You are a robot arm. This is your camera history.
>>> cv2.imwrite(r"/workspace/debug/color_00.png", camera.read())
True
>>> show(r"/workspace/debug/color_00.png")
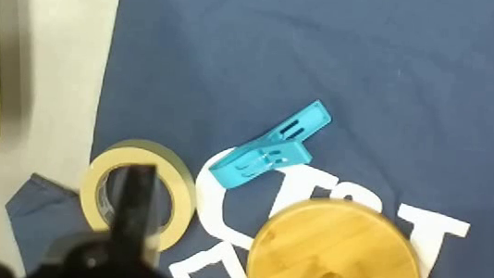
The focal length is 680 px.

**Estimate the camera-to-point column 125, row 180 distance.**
0.142 m

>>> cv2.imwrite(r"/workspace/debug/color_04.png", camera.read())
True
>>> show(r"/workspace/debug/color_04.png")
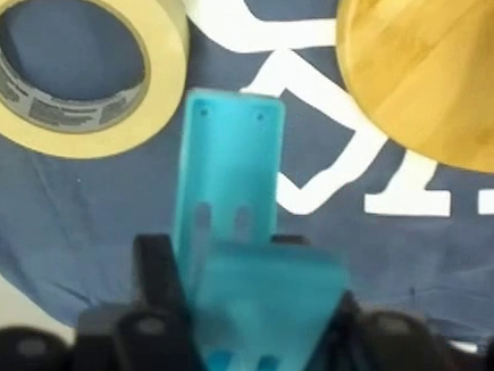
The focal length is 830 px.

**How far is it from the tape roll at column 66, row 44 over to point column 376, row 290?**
0.232 m

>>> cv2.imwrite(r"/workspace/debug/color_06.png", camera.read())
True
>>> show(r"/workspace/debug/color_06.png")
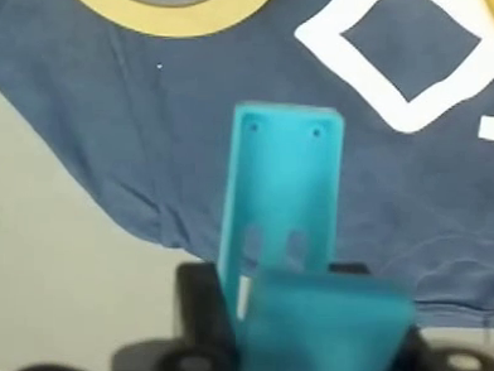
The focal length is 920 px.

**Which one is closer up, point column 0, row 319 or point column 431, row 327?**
Point column 431, row 327

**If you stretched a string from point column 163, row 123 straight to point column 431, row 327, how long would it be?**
0.205 m

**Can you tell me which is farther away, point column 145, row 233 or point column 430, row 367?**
Point column 145, row 233

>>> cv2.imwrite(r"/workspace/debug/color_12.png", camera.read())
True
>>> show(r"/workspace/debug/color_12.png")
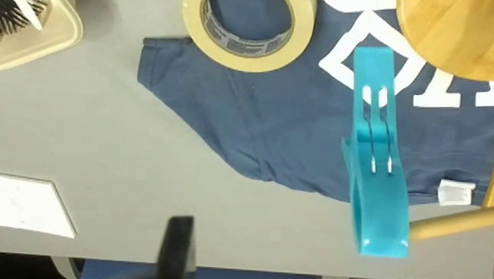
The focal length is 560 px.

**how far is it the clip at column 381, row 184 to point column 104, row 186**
0.560 m

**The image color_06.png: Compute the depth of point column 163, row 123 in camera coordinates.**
0.497 m

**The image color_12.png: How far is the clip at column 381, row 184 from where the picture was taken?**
0.275 m

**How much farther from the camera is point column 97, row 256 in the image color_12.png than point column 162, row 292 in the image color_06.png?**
0.295 m

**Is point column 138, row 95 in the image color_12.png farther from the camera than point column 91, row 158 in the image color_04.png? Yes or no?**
Yes

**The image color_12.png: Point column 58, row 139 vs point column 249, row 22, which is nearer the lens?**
Point column 249, row 22

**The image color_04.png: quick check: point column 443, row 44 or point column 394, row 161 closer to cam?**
Point column 443, row 44

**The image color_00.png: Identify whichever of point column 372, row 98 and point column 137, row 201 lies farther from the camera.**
Point column 372, row 98

